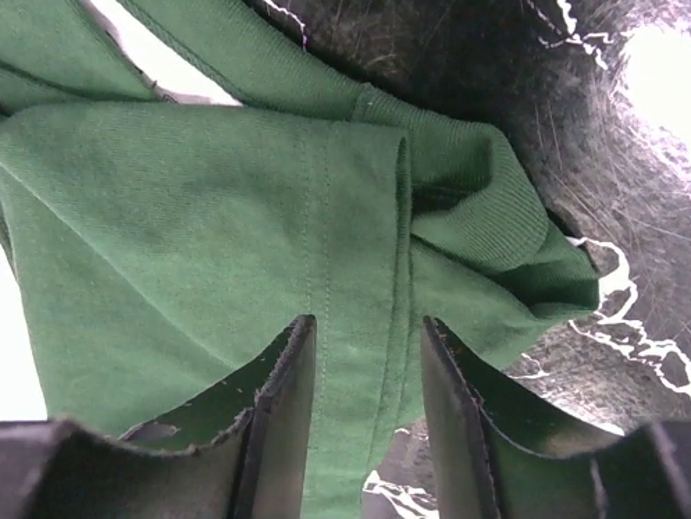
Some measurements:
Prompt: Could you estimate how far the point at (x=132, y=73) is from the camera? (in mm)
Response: Approximately 149 mm

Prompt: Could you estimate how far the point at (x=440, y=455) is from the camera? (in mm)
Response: Approximately 110 mm

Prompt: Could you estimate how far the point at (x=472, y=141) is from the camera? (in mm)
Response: Approximately 131 mm

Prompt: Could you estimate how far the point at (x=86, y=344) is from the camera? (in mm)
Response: Approximately 217 mm

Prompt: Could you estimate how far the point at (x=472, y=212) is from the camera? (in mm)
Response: Approximately 138 mm

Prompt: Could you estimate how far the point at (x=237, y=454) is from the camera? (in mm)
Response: Approximately 67 mm

